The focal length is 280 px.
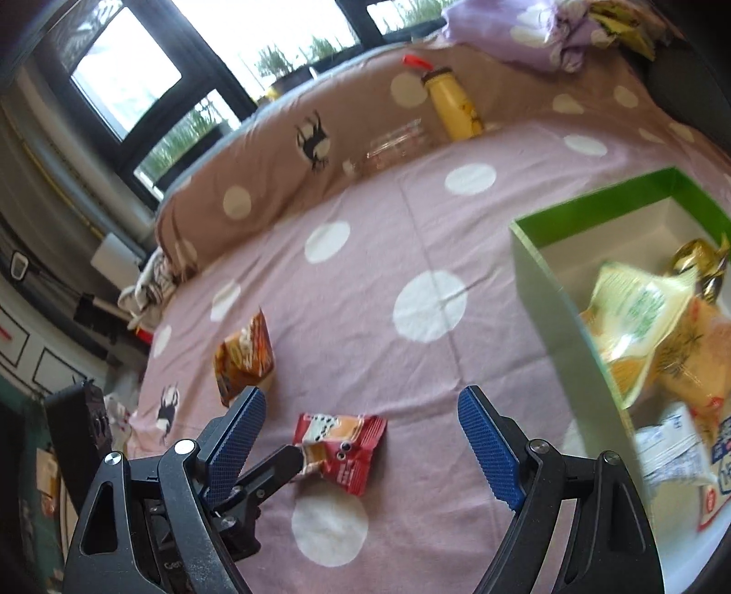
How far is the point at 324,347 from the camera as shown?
26.6 cm

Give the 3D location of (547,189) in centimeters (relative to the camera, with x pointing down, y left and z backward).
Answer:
(-13.4, -20.1, -23.8)

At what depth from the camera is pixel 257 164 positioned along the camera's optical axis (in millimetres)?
467

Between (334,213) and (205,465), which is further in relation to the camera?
(334,213)

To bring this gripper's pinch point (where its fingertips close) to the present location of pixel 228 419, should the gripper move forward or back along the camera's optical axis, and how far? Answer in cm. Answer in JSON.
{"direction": "back", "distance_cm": 4.4}

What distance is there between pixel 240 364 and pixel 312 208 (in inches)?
12.20

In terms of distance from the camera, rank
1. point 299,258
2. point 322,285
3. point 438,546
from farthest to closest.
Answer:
1. point 299,258
2. point 322,285
3. point 438,546

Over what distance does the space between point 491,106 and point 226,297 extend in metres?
0.559

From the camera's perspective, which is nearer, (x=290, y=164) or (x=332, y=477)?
(x=332, y=477)

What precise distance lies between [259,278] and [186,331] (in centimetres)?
17.9

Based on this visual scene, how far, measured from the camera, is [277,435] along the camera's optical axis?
23.3 cm

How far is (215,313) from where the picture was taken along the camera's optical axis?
1.327 ft

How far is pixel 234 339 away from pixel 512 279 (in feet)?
0.846

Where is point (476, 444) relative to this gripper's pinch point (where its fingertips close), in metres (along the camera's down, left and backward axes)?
(0.013, -0.041, 0.038)

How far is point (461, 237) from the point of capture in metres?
0.262

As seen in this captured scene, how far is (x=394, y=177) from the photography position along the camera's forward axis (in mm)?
387

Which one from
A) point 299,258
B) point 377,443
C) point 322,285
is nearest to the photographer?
point 377,443

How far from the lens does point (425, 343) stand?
0.218 metres

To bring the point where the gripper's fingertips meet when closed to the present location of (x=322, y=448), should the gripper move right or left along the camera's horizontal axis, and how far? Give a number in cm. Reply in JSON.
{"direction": "left", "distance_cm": 3.0}

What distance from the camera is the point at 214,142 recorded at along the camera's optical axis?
3.126 ft

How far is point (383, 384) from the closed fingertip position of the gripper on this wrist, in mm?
90

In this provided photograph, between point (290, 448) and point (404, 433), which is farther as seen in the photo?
point (404, 433)

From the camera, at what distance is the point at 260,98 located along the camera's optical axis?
0.861 metres

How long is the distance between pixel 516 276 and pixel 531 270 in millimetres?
42

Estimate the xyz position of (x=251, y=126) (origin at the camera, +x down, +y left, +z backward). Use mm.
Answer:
(-377, 229, -449)

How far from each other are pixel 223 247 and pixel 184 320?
194 millimetres

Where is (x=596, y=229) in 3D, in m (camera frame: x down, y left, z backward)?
(-0.063, -0.179, -0.154)
